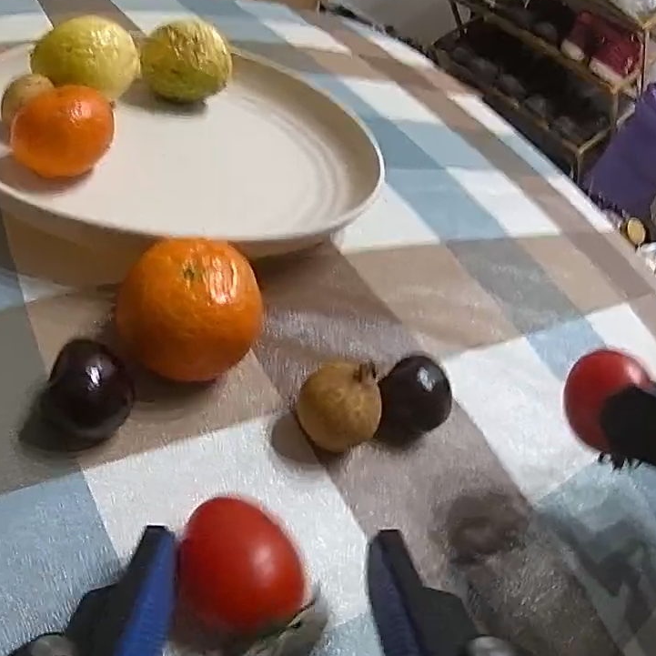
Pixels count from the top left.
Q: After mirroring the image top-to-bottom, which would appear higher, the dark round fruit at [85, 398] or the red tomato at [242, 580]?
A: The red tomato.
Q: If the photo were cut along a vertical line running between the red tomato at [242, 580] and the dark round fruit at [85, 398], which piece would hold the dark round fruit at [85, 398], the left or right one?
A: Left.
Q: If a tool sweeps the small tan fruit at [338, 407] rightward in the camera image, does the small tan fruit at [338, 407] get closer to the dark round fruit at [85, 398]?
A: No.
